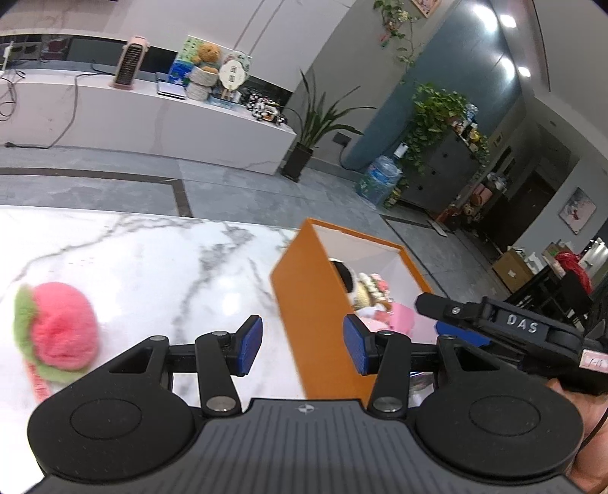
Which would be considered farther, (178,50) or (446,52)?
(446,52)

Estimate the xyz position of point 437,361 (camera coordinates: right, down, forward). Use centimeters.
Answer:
(4.7, 3.9, 8.9)

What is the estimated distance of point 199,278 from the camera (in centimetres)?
35.6

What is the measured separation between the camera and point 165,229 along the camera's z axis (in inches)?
14.97

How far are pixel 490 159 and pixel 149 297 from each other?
477.5 cm

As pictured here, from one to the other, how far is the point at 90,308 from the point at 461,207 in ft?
15.766

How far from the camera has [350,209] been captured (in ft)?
6.478

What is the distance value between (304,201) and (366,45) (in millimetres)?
1170

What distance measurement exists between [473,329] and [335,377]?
0.521ft

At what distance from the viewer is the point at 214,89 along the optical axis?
1.230m

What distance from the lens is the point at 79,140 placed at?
90.5 centimetres

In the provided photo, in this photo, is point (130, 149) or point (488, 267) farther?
point (488, 267)

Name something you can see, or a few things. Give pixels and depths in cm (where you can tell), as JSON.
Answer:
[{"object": "pink plush", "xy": [61, 334]}, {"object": "bench", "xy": [160, 274], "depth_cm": 32.4}]

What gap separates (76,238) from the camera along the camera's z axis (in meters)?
0.277

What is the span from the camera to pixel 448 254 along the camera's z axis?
2.592 m

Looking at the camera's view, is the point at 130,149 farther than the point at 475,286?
No

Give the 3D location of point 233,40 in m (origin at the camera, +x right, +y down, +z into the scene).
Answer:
(-0.385, -1.128, 1.150)

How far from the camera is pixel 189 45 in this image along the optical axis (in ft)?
3.417
